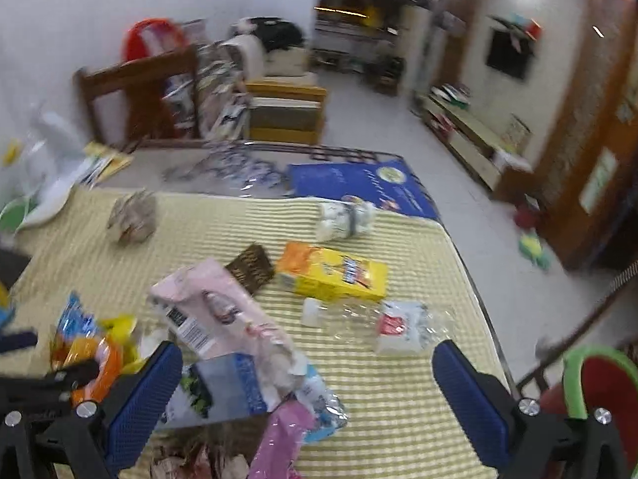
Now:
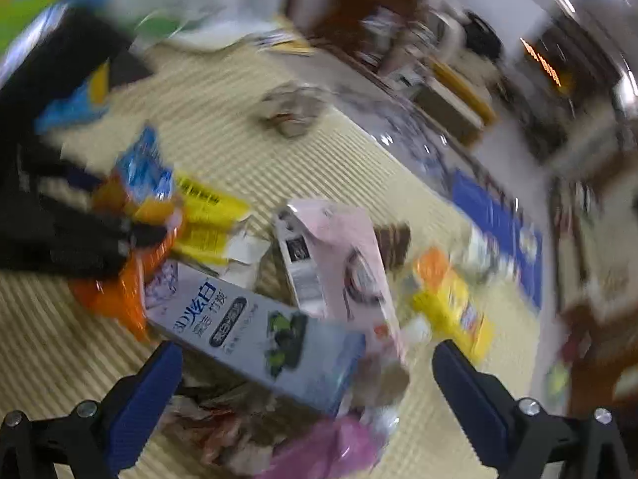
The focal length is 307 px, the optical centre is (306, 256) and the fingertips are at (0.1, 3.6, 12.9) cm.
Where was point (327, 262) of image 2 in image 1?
[198, 312]
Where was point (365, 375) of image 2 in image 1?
[263, 368]
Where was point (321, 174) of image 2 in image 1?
[179, 251]
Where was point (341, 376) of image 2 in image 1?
[241, 388]
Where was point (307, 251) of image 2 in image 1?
[182, 314]
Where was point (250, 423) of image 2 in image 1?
[219, 448]
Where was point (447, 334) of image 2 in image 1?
[341, 297]
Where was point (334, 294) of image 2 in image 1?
[215, 328]
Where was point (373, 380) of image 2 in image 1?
[270, 367]
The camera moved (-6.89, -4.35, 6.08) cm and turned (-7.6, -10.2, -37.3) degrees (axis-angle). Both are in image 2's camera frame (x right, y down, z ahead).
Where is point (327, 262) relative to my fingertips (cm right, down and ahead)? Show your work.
Same point in image 1: (198, 312)
Lens distortion: too large to triangulate
Depth ≈ 22.0 cm
Right of the camera = (x − centre x) × depth ÷ focal length = (327 − 306) × 22.0 ÷ 307 = 1.5 cm
Down from the camera = (y − centre y) × depth ÷ focal length = (262 − 256) × 22.0 ÷ 307 = 0.4 cm
From the fingertips = (right, down, depth) − fingertips = (1.5, 0.4, 22.0) − (0.1, 3.6, 12.9) = (1.4, -3.2, 9.1) cm
If I closed now, would that point be between the fingertips? no
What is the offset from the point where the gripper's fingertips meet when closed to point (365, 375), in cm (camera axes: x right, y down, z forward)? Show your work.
Same point in image 1: (263, 368)
Lens distortion: too large to triangulate
Depth ≈ 18.5 cm
Right of the camera ≈ 3.8 cm
Down from the camera ≈ 7.7 cm
From the fingertips = (right, down, depth) − fingertips = (3.8, 7.7, 18.5) − (0.1, 3.6, 12.9) = (3.7, 4.1, 5.6) cm
If I closed now, would that point be between the fingertips? no
